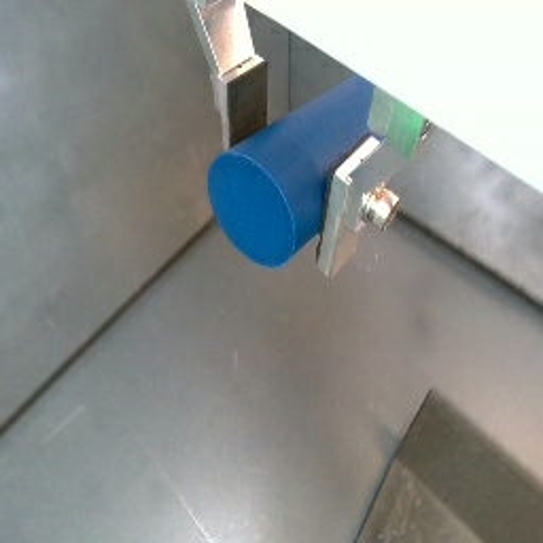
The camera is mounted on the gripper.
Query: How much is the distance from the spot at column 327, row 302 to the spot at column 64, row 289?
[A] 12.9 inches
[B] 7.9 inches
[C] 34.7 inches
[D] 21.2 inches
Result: [B] 7.9 inches
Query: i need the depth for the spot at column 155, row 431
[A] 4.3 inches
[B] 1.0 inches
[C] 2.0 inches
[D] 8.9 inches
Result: [D] 8.9 inches
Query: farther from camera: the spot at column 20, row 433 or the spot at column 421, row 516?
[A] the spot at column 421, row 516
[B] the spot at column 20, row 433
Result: [B] the spot at column 20, row 433
